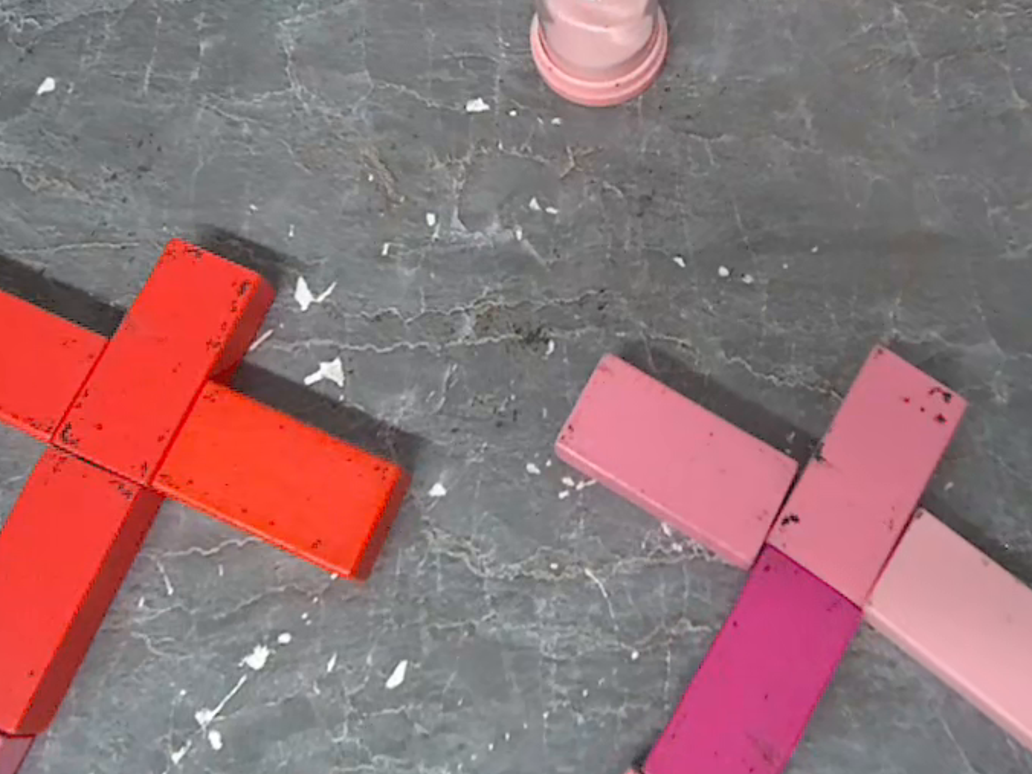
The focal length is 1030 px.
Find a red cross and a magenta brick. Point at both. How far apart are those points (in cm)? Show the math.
Red cross: at (142, 419), depth ≈ 27.2 cm
Magenta brick: at (754, 696), depth ≈ 25.0 cm
Gap across the image ≈ 17.1 cm
Depth gap = 27.2 - 25.0 = 2.2 cm
Total distance = √(gap across the image² + depth gap²) = √(17.1² + 2.2²) = 17.2 cm
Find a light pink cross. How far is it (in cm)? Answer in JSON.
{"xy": [838, 516], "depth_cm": 26.3}
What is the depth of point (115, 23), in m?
0.33
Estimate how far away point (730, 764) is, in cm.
24.5
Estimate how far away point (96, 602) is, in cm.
26.4
